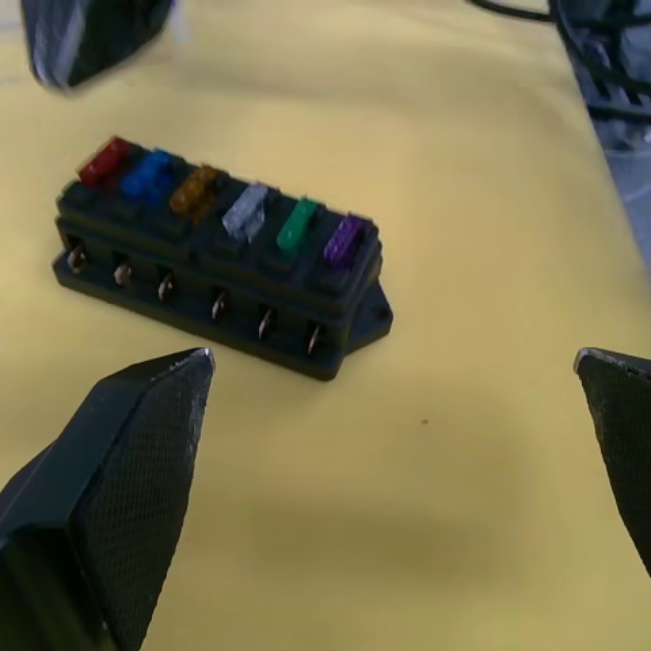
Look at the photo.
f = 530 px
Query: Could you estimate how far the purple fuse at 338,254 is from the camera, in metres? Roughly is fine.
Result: 0.15 m
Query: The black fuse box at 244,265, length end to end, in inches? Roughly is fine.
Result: 4 in
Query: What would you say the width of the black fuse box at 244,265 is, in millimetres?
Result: 49 mm
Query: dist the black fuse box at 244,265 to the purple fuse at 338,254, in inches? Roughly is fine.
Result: 1 in
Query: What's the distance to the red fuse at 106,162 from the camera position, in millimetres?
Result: 160 mm
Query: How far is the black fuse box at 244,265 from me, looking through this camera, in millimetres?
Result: 150 mm
